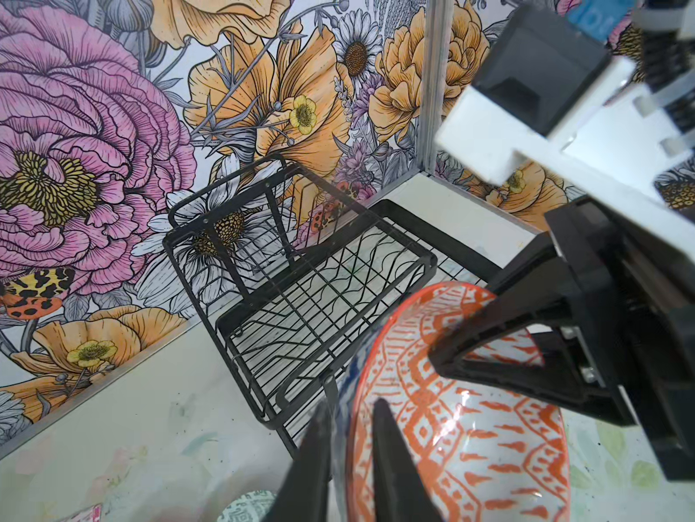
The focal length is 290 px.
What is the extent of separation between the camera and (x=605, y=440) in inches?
15.29

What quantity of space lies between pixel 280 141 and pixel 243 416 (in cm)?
43.8

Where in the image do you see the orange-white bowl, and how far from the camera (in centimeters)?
(465, 442), 15.6 centimeters

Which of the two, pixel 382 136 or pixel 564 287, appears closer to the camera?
pixel 564 287

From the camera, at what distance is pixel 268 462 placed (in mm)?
424

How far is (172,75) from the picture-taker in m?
0.389

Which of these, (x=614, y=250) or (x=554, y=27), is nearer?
(x=554, y=27)

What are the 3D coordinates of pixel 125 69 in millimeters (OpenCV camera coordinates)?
(-274, -222, 359)

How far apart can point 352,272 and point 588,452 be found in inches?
16.50

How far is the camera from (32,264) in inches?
15.92

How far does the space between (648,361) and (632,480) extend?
0.427 meters

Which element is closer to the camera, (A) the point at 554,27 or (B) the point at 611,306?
(A) the point at 554,27

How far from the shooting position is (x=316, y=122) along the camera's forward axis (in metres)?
0.562

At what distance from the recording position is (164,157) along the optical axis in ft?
1.422

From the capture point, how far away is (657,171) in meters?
0.090

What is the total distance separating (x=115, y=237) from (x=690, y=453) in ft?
1.930

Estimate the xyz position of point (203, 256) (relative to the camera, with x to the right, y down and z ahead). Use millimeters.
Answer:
(-271, -9, 558)

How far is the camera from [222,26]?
0.395m
